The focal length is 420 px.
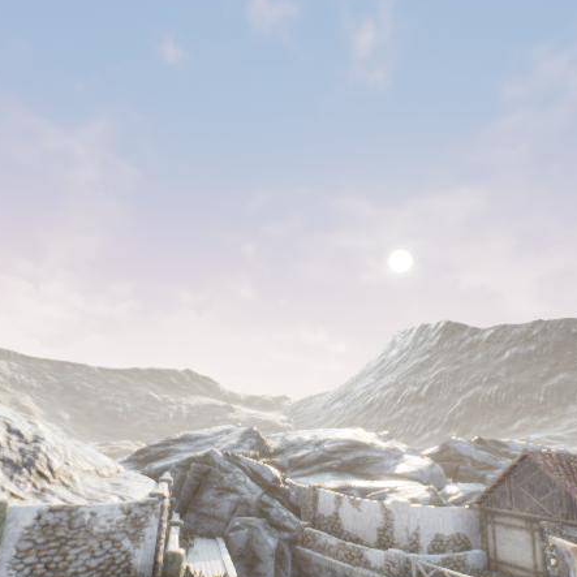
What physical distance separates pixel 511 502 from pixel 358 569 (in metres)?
8.09

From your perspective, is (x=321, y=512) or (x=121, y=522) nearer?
(x=121, y=522)

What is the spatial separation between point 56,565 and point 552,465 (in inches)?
830

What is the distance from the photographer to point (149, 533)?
14.9 m

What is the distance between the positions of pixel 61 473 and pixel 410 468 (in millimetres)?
26042

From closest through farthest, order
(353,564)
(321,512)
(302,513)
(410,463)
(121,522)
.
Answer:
(121,522) → (353,564) → (321,512) → (302,513) → (410,463)

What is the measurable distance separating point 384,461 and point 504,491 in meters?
15.1

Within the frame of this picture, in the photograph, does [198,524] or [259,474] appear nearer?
[198,524]

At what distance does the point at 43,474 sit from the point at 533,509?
76.3 feet

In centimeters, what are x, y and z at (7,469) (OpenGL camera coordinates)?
(-1299, -845, -1770)

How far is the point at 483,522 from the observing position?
68.9ft

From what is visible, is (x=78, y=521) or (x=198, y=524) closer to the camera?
(x=78, y=521)

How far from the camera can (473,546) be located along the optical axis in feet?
68.3

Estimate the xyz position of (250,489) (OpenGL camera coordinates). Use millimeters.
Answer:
(-2372, -12413, -24330)

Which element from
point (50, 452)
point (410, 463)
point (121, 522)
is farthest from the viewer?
point (410, 463)

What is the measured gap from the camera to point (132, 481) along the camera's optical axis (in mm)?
23952

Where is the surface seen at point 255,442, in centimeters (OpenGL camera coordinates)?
(-283, -1313, -3376)

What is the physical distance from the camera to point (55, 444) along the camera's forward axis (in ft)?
72.2

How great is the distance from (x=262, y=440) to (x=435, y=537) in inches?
697

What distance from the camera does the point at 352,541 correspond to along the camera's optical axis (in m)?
20.9

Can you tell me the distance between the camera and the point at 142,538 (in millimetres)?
14710

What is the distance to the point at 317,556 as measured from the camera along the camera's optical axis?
2075 centimetres

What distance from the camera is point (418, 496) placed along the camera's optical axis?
24.5 m
